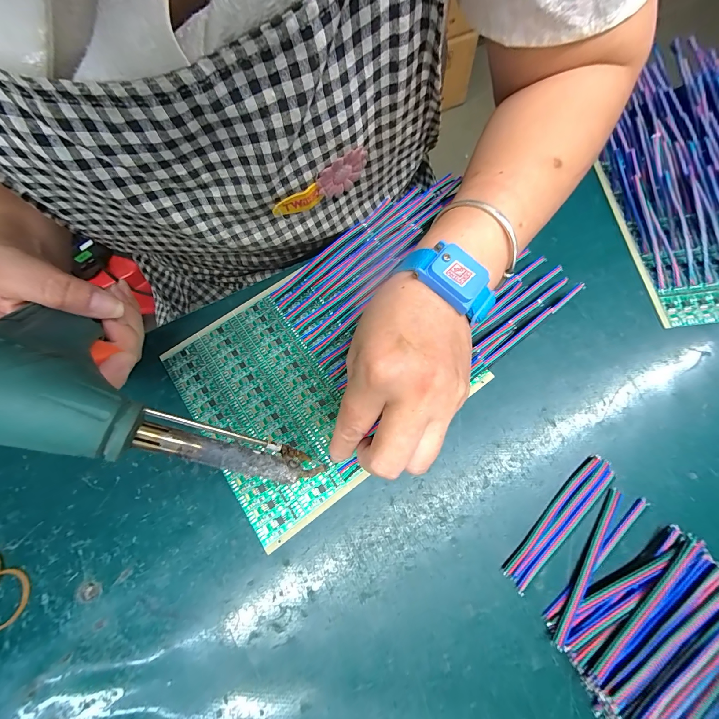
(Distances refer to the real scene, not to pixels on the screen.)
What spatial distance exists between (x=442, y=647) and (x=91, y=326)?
277 mm

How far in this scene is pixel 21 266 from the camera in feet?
0.515

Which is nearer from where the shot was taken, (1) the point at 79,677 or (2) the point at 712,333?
(1) the point at 79,677

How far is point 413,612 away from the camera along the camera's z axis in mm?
179

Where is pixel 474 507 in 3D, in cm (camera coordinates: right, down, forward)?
(7.5, 9.6, 19.6)

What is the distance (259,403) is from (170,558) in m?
0.110

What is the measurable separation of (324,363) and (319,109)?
6.04 inches

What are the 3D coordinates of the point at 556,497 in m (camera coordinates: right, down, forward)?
(0.128, 0.090, 0.197)

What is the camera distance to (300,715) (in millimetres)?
166

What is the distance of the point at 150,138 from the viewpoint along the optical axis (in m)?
0.144

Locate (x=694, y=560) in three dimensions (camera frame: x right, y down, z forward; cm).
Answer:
(19.4, 11.6, 17.4)

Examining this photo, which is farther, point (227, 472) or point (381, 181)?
point (381, 181)

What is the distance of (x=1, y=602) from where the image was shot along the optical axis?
18.9 cm

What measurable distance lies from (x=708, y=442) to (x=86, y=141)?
0.403m

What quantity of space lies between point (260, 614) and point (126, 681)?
8.1 centimetres

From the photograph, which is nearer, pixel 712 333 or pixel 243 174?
pixel 243 174

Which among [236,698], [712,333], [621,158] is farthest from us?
[621,158]

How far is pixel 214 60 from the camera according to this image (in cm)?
12.5

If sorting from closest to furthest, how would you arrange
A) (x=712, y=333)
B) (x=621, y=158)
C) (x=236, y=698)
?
(x=236, y=698) → (x=712, y=333) → (x=621, y=158)

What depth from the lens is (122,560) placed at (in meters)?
0.195

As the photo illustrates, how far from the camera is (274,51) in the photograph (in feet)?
0.425

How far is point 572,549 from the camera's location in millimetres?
188

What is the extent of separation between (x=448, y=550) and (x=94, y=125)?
0.293 m
